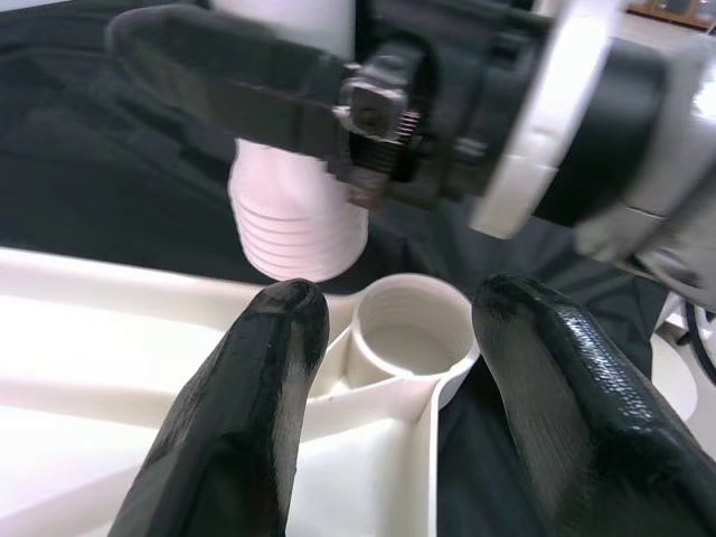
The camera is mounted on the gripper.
shallower of the surface at column 581, row 91 and the surface at column 545, row 376: the surface at column 545, row 376
distance camera to the surface at column 686, row 265: 4.0 inches
estimated depth of the surface at column 690, row 141: 3.5 inches
